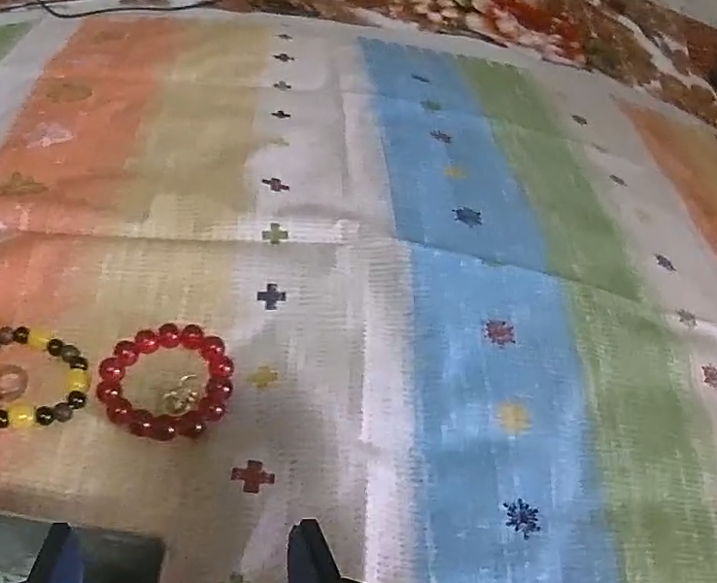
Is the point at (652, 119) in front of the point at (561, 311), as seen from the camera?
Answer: No.
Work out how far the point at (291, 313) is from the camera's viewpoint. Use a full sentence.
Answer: From the lens, the point at (291, 313) is about 33.7 centimeters away.
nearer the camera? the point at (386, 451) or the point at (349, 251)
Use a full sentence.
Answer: Of the two, the point at (386, 451) and the point at (349, 251), the one nearest the camera is the point at (386, 451).
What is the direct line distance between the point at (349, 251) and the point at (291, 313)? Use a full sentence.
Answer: Measured in 3D, the distance from the point at (349, 251) to the point at (291, 313) is 6.5 centimeters.
